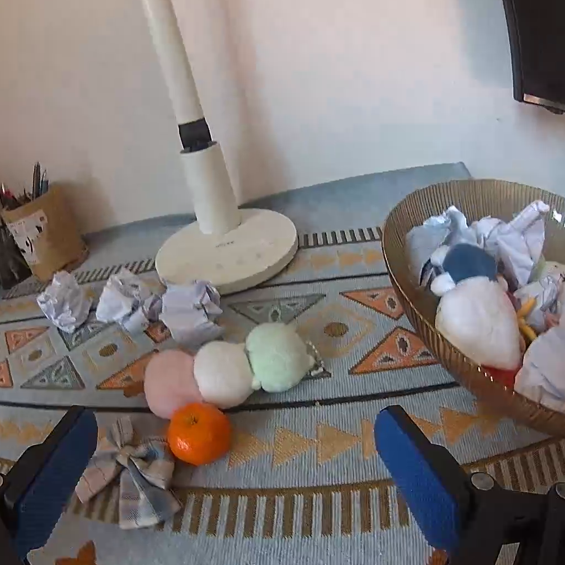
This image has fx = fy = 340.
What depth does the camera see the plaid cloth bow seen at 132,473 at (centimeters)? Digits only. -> 18.2
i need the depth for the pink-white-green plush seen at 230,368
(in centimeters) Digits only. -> 21.7
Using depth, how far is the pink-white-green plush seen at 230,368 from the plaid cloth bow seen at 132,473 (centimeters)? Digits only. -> 9.1
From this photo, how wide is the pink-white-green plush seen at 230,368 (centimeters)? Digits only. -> 3.7
